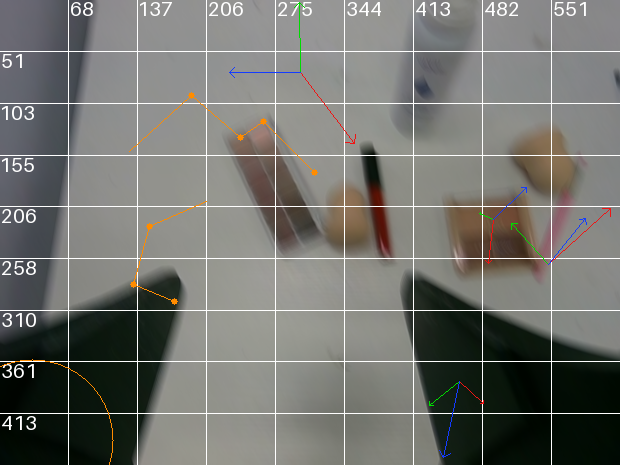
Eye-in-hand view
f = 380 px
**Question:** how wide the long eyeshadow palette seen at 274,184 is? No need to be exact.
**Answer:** 0.05 m

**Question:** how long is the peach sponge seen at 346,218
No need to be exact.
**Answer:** 0.06 m

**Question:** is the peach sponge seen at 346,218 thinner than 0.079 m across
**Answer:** yes

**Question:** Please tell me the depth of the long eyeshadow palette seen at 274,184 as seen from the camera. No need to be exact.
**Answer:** 0.36 m

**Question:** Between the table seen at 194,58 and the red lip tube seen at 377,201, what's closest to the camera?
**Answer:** the red lip tube

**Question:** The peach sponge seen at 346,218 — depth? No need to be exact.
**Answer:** 0.31 m

